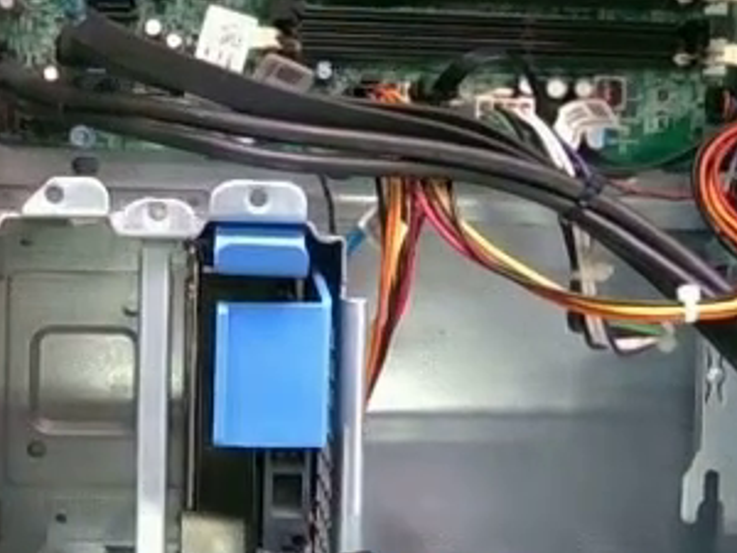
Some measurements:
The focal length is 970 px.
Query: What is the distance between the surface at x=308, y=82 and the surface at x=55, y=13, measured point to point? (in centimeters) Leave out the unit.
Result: 10.1
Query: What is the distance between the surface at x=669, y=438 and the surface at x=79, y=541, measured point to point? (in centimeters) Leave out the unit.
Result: 20.9
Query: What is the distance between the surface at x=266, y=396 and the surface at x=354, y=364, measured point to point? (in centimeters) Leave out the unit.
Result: 2.1
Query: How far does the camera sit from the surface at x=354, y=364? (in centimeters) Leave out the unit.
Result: 18.8
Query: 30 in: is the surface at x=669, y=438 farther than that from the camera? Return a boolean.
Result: False
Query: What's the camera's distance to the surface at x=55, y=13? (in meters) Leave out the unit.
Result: 0.294
